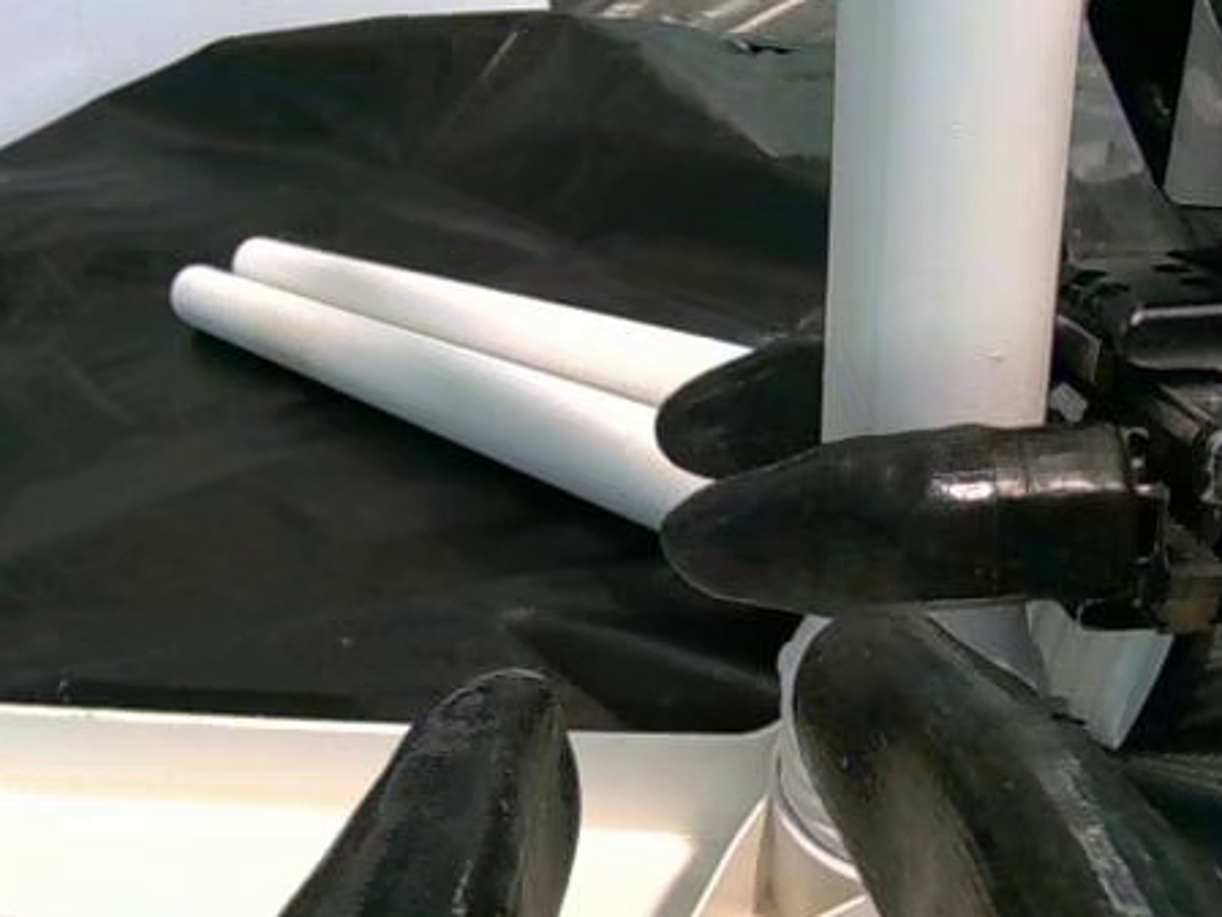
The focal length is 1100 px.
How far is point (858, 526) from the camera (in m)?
0.15
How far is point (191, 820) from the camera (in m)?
0.23
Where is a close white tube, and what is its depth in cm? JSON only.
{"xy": [578, 439], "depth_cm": 30.7}
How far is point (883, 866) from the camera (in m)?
0.09
